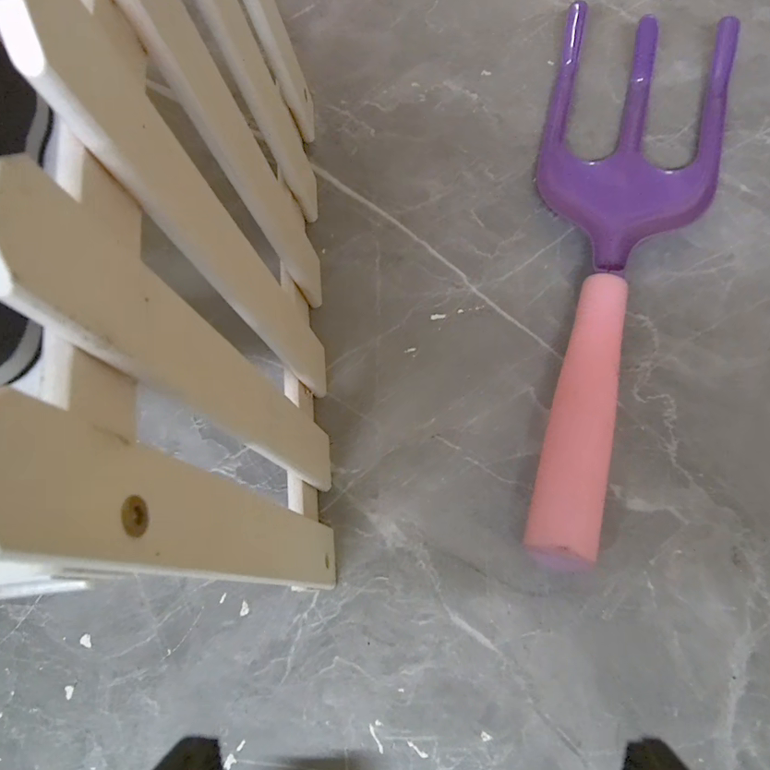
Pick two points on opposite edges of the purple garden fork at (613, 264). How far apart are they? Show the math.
True size ≈ 21.3 cm
Endpoints: (570, 568), (649, 15)
Size in the image = √((649 − 570)² + (568 − 15)²) = 559 px
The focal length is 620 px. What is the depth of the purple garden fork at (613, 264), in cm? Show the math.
Distance = focal length × true size / size in the image = 620 × 21.3 / 559 = 23.6 cm
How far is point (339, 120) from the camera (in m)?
0.292
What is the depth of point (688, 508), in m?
0.227
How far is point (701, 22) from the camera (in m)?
0.278
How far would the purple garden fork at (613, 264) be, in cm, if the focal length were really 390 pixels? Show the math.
Distance = focal length × true size / size in the image = 390 × 21.3 / 559 = 14.9 cm
